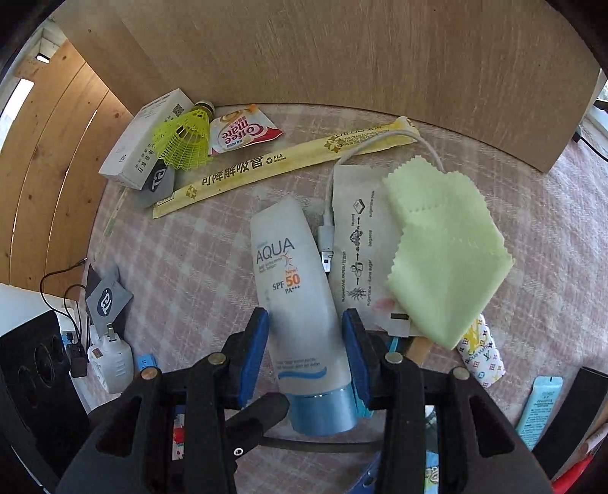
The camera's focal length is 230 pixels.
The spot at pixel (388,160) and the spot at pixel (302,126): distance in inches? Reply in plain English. Straight-line distance, the spot at pixel (388,160) to the spot at pixel (302,126): 3.0 in.
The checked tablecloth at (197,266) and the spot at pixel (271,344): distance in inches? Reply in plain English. Straight-line distance, the checked tablecloth at (197,266) to the spot at pixel (271,344): 3.8 in.
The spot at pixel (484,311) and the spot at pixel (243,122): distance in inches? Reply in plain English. Straight-line distance, the spot at pixel (484,311) to the spot at pixel (243,122): 9.1 in.
